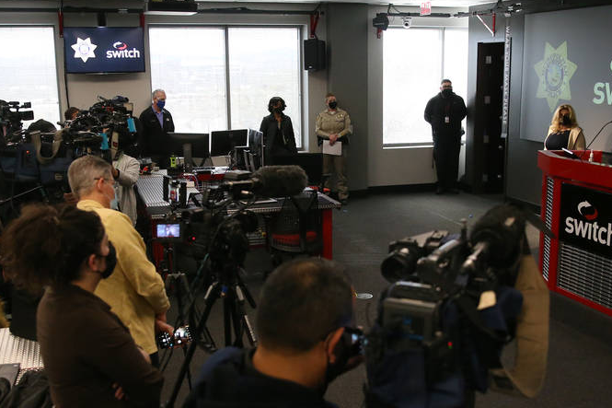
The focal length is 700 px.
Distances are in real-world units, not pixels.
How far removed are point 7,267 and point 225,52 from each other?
30.1 feet

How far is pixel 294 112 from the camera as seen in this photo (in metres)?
11.4

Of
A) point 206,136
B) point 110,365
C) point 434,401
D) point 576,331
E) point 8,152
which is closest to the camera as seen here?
point 434,401

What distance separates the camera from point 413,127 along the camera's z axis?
1182 cm

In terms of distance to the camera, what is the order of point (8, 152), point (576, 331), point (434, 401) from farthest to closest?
point (8, 152), point (576, 331), point (434, 401)

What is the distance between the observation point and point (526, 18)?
9.82 meters

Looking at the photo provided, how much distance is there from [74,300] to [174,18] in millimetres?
9075

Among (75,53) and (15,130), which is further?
(75,53)

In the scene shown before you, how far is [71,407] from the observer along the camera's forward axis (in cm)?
201

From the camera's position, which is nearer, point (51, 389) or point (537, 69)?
point (51, 389)

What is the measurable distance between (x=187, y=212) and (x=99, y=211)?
2.12 feet

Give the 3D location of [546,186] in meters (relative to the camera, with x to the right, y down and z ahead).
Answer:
(1.84, -0.13, 5.33)

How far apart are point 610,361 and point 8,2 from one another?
882 cm

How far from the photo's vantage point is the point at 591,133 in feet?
28.0

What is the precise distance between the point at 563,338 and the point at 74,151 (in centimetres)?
437

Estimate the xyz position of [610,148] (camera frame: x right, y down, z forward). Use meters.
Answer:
(3.65, -0.66, 8.31)

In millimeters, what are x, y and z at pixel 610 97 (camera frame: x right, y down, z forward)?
(3576, -1250, 8176)

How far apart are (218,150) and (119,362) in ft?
20.9

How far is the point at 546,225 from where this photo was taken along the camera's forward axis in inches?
216

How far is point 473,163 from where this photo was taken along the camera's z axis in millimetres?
11105

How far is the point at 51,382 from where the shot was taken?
2.03 metres

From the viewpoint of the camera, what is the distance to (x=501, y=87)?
35.9ft

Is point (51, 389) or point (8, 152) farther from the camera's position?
point (8, 152)
